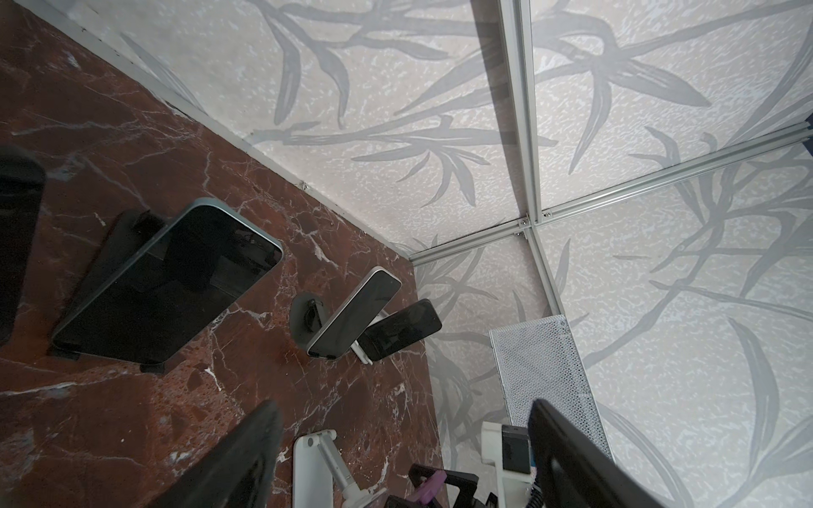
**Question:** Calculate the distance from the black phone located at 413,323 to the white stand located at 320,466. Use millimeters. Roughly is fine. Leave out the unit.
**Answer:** 232

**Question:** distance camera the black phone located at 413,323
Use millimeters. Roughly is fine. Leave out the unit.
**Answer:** 504

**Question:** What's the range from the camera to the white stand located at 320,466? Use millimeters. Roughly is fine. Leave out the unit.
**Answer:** 371

